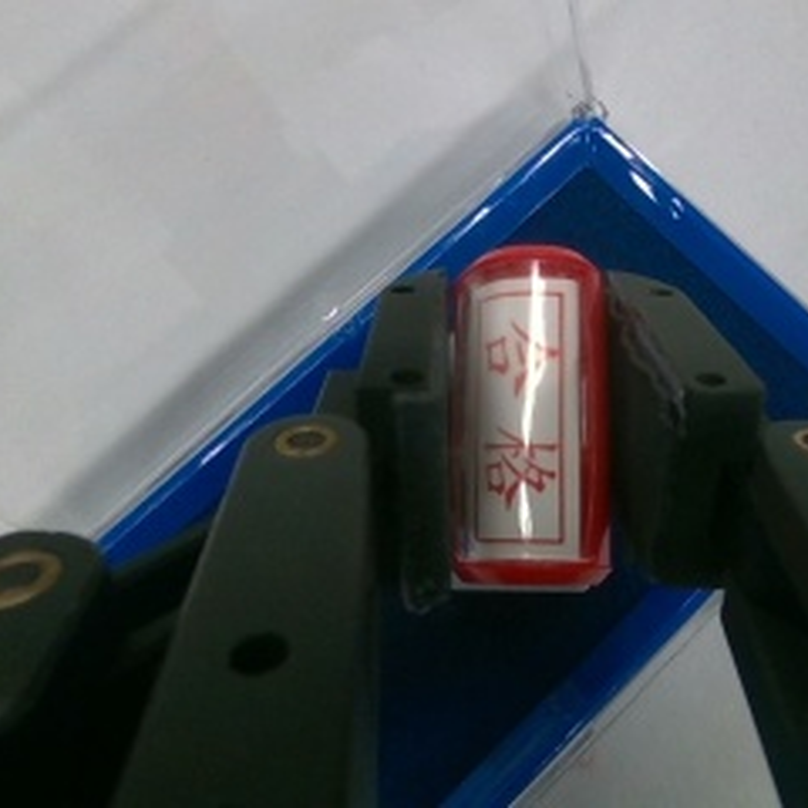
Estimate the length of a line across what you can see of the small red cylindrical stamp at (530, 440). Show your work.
Physical size ≈ 4.8 cm
Edge pixels: (530, 247), (530, 584)
Apparent size = 584 − 247 = 337 px
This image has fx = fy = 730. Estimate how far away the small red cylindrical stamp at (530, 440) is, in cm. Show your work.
Depth = focal length × physical size / apparent size = 730 × 4.8 / 337 = 10.4 cm
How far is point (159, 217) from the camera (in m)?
0.160
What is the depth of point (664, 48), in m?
0.168
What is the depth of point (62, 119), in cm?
16.5
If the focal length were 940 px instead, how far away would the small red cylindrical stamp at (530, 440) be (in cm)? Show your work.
Depth = focal length × physical size / apparent size = 940 × 4.8 / 337 = 13.4 cm
